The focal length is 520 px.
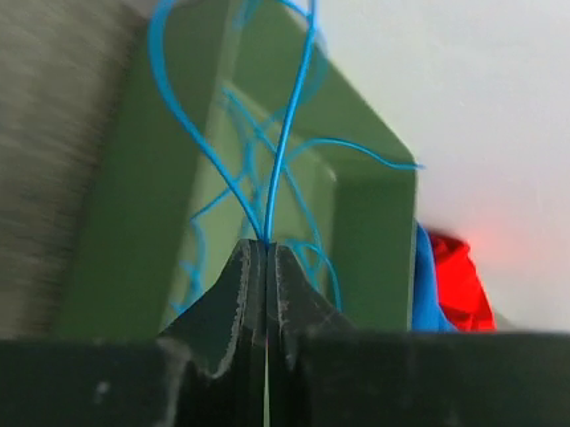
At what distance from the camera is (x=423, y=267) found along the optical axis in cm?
33.2

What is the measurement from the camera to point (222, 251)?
253 mm

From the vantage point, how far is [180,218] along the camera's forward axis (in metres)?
0.16

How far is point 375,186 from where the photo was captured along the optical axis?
1.094 ft

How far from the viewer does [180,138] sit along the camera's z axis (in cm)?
17.6

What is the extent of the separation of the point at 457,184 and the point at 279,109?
14.1 cm

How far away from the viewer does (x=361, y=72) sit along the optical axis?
24.5cm

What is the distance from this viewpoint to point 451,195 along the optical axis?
1.203 feet

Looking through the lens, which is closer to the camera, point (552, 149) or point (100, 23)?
point (100, 23)

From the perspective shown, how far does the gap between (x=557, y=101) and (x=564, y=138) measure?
39 mm

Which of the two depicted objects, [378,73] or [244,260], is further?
[378,73]

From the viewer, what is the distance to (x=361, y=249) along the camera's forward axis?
1.066 feet

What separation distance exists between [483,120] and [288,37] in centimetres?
11.5

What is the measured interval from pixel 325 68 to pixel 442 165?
0.12m

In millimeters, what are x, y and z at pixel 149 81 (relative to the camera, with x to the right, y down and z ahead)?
(-53, -51, 198)

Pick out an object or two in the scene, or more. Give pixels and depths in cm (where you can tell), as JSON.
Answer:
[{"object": "thin blue cable", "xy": [293, 93]}, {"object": "green box", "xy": [142, 227], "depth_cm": 17.1}]

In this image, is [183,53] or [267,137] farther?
[267,137]

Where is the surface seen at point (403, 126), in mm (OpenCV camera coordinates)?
(65, -48, 287)
